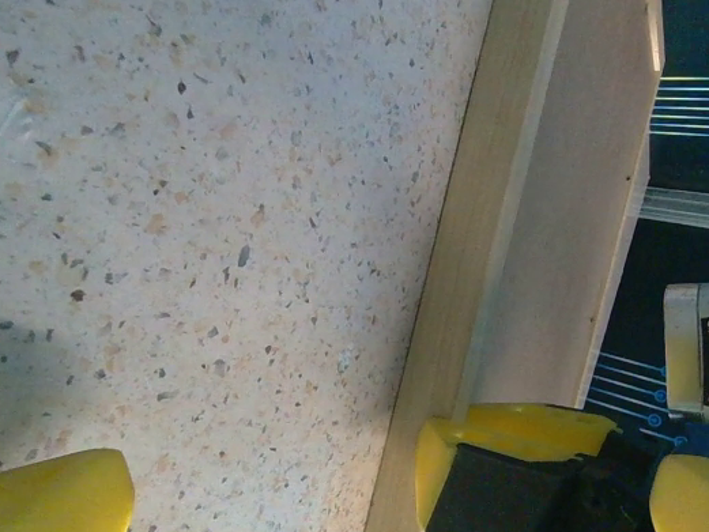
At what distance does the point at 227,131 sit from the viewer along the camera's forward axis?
12.1 centimetres

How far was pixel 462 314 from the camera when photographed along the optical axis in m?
0.207

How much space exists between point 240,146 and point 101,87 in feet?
0.112

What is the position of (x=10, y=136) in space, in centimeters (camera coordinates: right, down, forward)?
(-5.4, -2.0, 8.6)

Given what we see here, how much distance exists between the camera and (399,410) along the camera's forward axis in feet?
0.709

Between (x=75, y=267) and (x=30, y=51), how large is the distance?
3.6 cm

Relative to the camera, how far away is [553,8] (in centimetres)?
20.6

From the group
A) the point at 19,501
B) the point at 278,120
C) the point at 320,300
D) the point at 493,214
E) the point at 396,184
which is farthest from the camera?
the point at 493,214

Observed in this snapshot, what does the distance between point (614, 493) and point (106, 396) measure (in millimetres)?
134

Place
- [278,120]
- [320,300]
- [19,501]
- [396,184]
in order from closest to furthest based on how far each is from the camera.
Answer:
1. [19,501]
2. [278,120]
3. [320,300]
4. [396,184]

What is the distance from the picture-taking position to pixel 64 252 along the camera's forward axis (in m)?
0.097

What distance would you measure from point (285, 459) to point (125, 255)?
0.286 ft

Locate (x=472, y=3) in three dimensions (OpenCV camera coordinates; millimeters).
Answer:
(46, -101, 204)

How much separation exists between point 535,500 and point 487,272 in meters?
0.086

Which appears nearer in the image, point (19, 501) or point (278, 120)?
point (19, 501)

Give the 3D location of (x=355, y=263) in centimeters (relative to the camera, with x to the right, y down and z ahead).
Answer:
(0.1, -0.1, 17.4)

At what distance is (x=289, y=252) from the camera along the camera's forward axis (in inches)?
5.75

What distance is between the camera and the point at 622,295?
80.0 cm

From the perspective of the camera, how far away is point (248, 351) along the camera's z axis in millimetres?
141

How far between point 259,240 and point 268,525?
0.302ft

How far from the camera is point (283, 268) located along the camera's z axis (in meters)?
0.146

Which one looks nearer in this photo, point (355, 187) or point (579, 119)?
point (355, 187)

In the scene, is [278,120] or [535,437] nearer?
[278,120]
